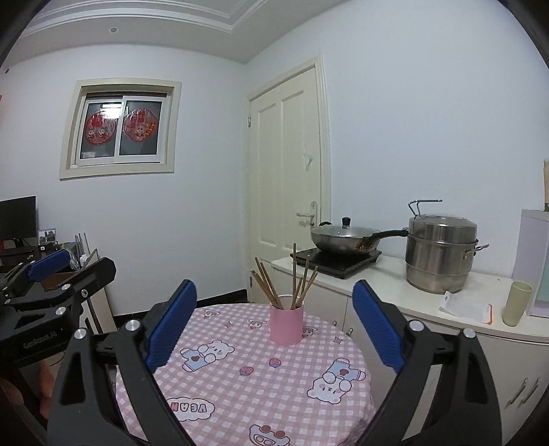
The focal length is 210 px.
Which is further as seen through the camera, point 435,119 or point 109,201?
point 109,201

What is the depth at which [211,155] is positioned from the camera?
1790 mm

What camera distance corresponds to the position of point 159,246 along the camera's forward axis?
61.93 inches

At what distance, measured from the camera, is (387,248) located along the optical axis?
3.224 feet

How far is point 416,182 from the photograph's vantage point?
81.9cm

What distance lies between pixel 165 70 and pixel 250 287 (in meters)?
2.282

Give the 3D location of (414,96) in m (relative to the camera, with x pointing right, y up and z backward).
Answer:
(0.695, 0.628, -0.731)

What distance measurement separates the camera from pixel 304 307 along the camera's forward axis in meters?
0.778

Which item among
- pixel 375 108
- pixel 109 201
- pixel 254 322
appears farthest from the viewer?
pixel 109 201

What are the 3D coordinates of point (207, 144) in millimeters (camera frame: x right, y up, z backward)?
(-594, 709, -1749)

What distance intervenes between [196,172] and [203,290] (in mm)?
1077

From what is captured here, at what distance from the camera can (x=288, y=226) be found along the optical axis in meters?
1.564

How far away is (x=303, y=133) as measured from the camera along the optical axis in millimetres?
1360

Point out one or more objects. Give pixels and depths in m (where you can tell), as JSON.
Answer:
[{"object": "steel steamer pot", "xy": [441, 252], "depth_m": 0.485}, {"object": "pale green cup", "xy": [516, 304]}, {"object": "white counter", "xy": [409, 298], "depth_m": 0.516}, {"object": "lidded wok", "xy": [347, 238], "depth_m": 0.759}]

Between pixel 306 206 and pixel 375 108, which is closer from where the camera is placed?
pixel 375 108

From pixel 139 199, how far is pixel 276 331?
1.526 meters

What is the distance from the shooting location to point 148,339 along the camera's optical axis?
0.066m

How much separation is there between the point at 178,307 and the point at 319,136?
1.351 meters
